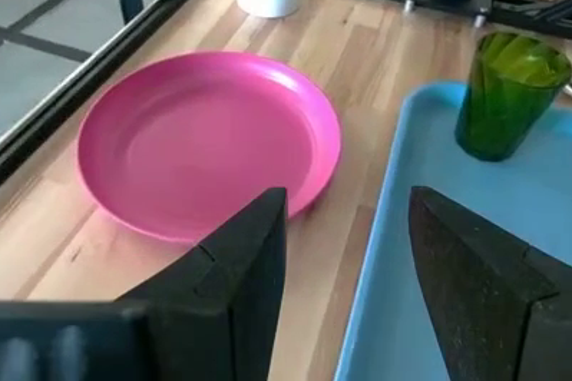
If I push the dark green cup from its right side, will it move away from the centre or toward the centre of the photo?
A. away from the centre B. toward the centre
B. toward the centre
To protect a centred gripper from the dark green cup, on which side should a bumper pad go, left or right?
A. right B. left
A. right
